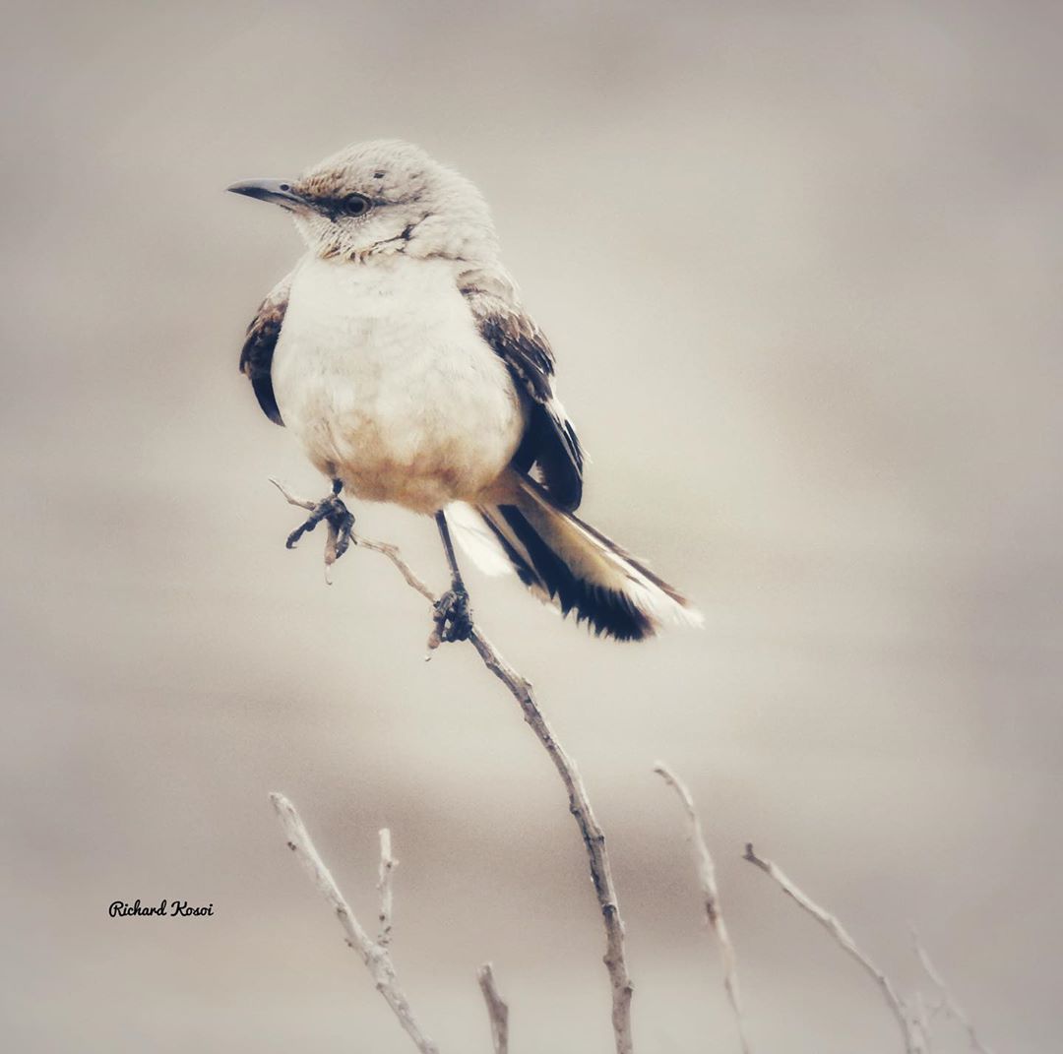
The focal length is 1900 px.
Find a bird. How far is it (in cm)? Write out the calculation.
Location: (432, 386)
Edge pixels: (300, 177), (610, 637)
Size in pixels = √((610 − 300)² + (637 − 177)²) = 555 px
True size ≈ 11.8 cm
Distance from the camera = focal length × true size ÷ size in pixels = 1900 × 11.8 ÷ 555 = 40.4 cm
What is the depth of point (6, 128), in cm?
51.4
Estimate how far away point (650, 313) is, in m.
0.515
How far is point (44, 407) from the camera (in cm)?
51.0
